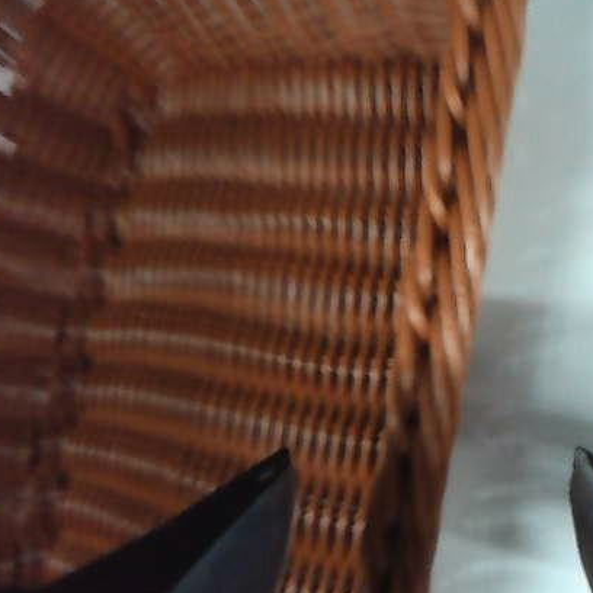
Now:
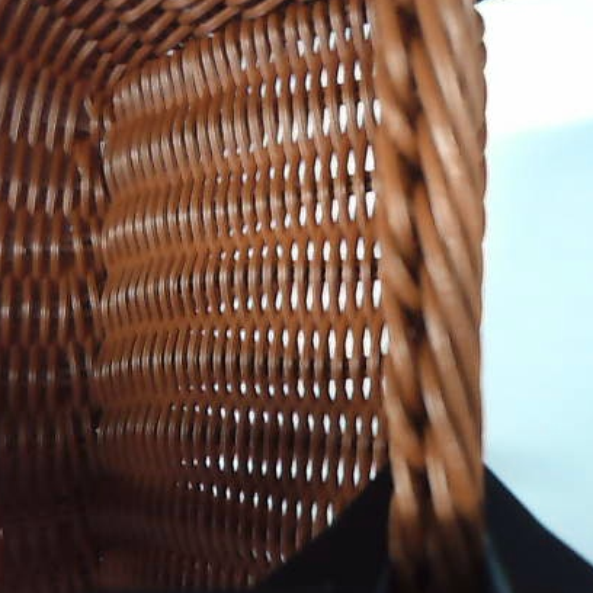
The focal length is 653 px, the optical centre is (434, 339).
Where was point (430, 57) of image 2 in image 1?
moved
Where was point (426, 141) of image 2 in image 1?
moved
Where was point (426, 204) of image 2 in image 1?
moved
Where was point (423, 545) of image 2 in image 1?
on the gripper
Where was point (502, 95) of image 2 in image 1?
out of view
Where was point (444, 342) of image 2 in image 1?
moved
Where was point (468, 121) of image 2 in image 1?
moved
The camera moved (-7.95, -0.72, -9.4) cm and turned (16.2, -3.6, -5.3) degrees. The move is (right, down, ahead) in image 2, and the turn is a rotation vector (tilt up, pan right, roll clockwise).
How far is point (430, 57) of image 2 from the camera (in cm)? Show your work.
Same point in image 1: it moved, so can't triangulate
Depth ≈ 8.4 cm
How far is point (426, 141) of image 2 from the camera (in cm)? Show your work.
Same point in image 1: it moved, so can't triangulate
Depth ≈ 8.6 cm
